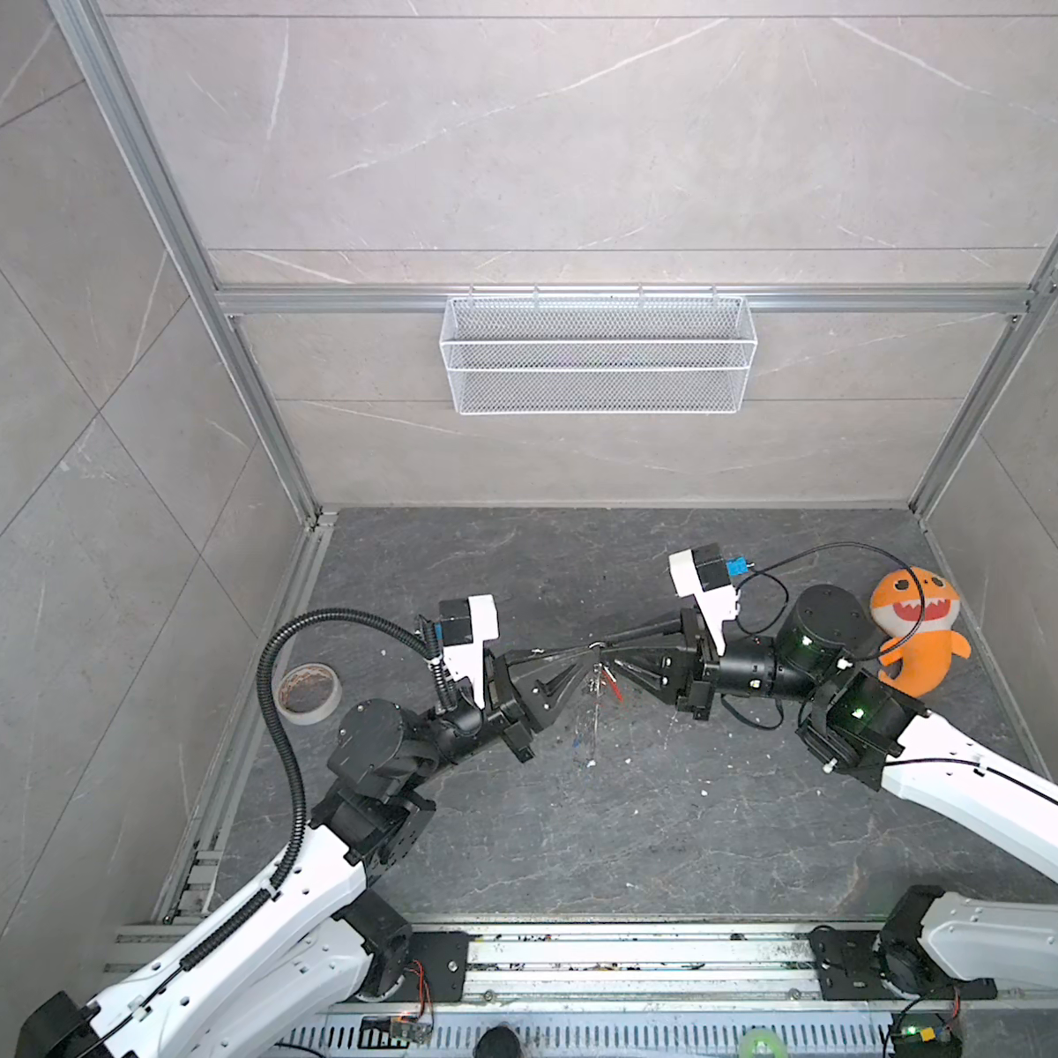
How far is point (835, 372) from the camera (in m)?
1.044
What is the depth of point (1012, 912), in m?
0.570
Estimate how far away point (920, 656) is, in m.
0.965
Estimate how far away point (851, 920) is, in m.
0.797
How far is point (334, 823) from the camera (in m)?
0.540
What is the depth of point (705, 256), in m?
0.899
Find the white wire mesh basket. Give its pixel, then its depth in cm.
(538, 368), 94.6 cm
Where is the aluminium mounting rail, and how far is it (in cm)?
(560, 991), 74.3 cm
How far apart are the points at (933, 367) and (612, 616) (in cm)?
65.7
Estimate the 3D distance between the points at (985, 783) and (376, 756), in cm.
46.2
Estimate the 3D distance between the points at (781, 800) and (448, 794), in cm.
45.7
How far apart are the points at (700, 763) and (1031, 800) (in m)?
0.492
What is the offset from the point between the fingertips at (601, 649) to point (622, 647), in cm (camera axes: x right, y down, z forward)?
1.8, -0.4, -1.8
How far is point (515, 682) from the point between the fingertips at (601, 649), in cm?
9.0
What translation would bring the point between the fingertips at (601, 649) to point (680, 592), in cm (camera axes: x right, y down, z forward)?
6.6, -5.5, -4.8
